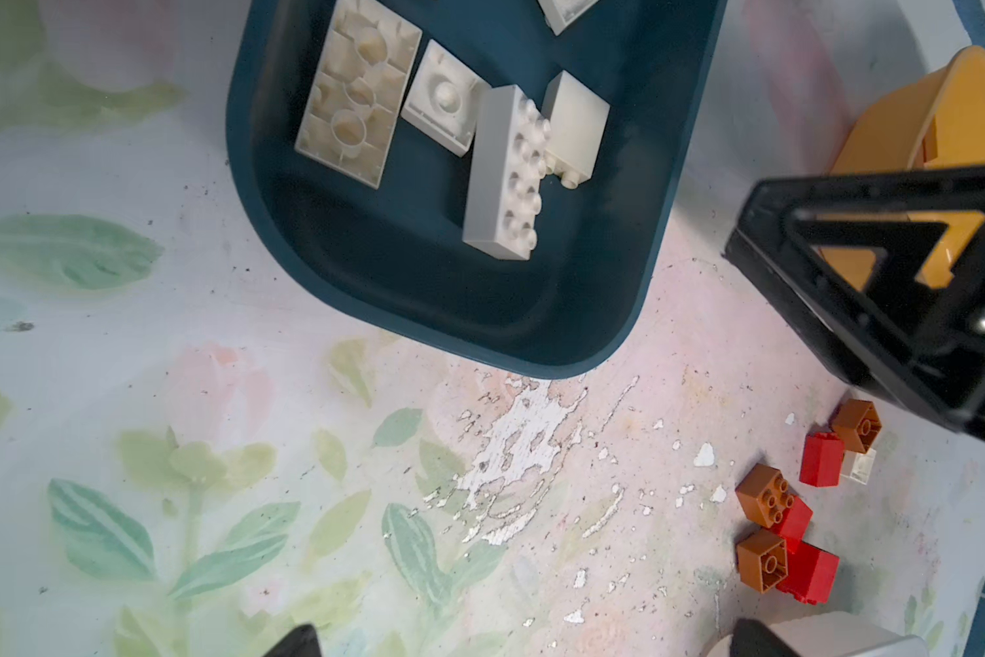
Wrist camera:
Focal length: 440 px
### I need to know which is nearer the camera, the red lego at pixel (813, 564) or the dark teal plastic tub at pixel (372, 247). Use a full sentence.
Weighing the red lego at pixel (813, 564) against the dark teal plastic tub at pixel (372, 247) for camera distance, the nearer is the dark teal plastic tub.

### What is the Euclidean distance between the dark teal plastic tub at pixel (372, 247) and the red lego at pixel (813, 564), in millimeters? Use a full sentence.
The distance separating the dark teal plastic tub at pixel (372, 247) and the red lego at pixel (813, 564) is roughly 389 millimeters.

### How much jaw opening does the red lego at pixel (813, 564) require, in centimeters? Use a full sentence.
The real width of the red lego at pixel (813, 564) is roughly 4 centimeters.

